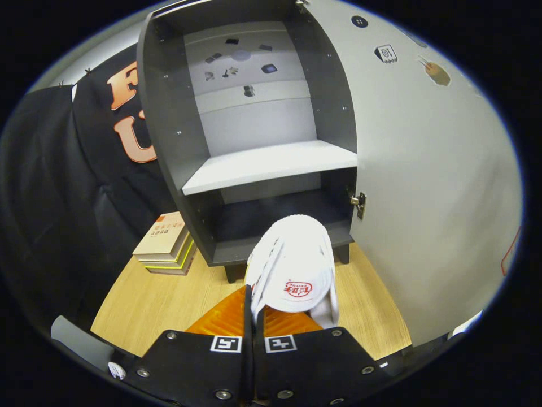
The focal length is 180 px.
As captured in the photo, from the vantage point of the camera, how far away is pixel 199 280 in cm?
45.7

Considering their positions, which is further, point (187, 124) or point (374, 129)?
point (187, 124)

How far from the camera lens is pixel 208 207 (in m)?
0.43

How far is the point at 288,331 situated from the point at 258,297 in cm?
3.9

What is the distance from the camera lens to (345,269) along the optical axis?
432 millimetres

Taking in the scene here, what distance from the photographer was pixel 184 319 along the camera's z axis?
33.7 centimetres

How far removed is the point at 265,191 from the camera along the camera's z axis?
2.006 ft

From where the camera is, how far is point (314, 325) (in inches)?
3.28

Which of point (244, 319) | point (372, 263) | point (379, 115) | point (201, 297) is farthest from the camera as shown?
point (201, 297)

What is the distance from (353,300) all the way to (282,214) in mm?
325

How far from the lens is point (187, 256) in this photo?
20.14 inches

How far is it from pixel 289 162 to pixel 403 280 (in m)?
0.30

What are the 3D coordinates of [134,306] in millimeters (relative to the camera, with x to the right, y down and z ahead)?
(-407, 357, 355)

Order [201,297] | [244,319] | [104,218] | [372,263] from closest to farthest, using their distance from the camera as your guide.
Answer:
[244,319] < [372,263] < [201,297] < [104,218]

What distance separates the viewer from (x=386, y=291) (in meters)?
0.34

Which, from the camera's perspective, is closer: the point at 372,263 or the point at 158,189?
the point at 372,263

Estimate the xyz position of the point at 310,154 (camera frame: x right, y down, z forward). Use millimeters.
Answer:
(84, -117, 366)

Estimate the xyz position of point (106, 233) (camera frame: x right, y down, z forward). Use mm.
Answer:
(-846, 171, 666)

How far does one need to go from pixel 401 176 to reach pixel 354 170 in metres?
0.14

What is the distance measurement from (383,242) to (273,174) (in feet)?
0.73

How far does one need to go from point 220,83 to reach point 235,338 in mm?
606

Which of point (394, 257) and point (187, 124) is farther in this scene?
point (187, 124)

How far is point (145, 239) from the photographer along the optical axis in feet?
1.63
